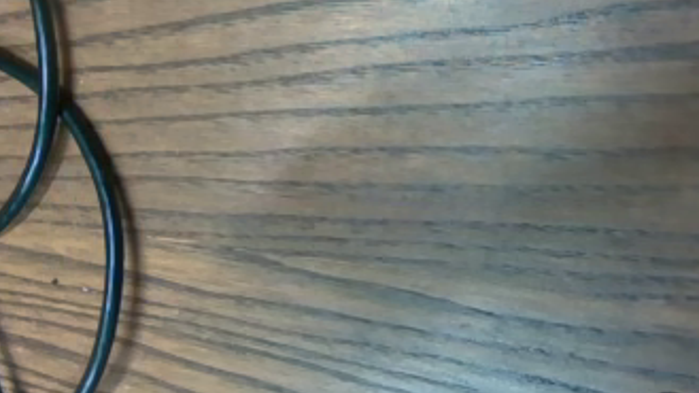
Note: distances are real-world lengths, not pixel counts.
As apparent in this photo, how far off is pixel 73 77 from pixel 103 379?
3.53 inches

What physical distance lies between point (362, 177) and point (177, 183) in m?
0.05

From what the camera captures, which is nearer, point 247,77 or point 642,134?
point 642,134

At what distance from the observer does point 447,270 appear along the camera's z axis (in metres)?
0.16

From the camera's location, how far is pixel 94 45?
174mm

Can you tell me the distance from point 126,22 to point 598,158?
0.12 metres

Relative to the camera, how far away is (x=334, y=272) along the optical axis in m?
0.17

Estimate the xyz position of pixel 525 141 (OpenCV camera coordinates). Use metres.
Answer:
(0.036, -0.011, 0.144)

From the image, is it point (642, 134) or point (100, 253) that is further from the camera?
point (100, 253)

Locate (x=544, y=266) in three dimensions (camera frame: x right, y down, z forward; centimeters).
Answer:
(4.1, 1.5, 15.0)

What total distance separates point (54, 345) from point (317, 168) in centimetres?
10.8

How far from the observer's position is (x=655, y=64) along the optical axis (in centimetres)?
13.2

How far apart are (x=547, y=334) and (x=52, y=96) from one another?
0.14 metres

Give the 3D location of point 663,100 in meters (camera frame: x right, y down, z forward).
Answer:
(0.059, -0.018, 0.134)

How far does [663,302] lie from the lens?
0.14 metres

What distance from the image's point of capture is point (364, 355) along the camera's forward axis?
17.1 centimetres

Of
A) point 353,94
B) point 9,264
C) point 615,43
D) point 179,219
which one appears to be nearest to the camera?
point 615,43

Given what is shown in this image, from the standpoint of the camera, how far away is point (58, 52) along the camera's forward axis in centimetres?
17.8

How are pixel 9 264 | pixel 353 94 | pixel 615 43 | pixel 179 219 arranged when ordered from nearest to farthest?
pixel 615 43 → pixel 353 94 → pixel 179 219 → pixel 9 264

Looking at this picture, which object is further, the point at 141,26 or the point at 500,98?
the point at 141,26

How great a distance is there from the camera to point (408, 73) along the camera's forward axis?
14.8cm

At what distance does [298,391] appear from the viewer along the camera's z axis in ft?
0.59

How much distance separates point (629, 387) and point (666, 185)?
44mm
